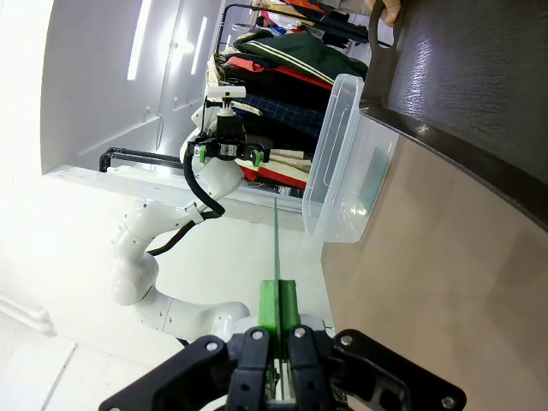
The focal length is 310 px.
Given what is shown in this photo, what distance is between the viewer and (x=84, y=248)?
2017mm

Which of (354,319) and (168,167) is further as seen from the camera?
(168,167)

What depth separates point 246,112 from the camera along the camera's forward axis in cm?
171.2

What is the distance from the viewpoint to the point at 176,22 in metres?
3.481

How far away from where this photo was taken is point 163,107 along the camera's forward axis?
13.187 ft

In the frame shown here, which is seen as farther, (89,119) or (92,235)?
(89,119)

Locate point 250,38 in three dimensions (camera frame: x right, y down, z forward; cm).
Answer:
(-13.5, -97.2, 153.2)

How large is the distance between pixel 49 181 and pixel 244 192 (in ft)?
4.780

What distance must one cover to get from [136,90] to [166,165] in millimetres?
1596

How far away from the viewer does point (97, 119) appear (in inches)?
93.69

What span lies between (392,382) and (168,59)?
4.436 m

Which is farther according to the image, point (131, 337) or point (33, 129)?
point (131, 337)

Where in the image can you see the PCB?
(276, 244)

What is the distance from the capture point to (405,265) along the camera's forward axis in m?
0.412

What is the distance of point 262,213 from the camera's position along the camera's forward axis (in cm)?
197.5

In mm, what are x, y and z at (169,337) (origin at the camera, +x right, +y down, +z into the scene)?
(-900, 1068, 2384)

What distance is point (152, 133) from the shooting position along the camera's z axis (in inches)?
149.41

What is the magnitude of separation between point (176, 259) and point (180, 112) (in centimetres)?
353.5
